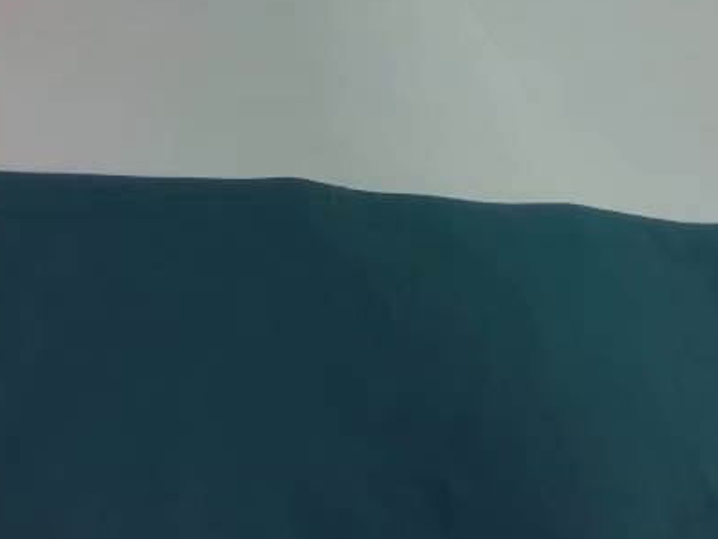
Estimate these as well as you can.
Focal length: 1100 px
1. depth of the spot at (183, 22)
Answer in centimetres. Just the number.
50.4
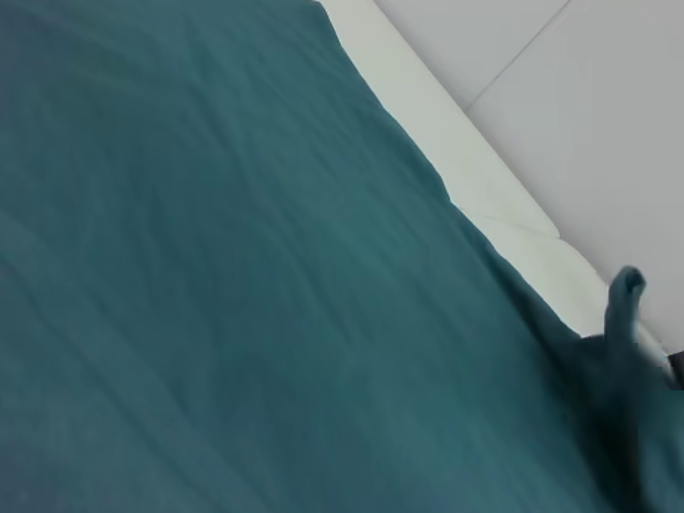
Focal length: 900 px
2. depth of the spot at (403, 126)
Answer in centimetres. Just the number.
75.2
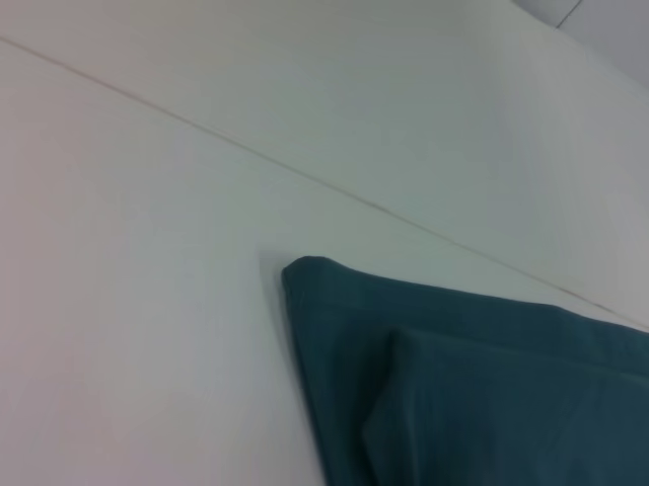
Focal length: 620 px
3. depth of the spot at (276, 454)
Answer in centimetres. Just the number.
20.4
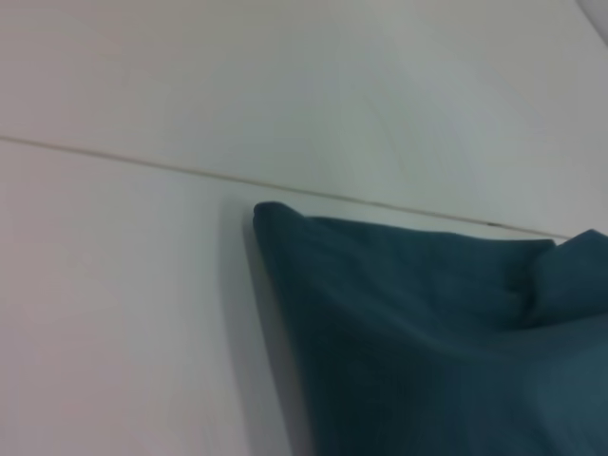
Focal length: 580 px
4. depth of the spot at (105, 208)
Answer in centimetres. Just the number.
25.8
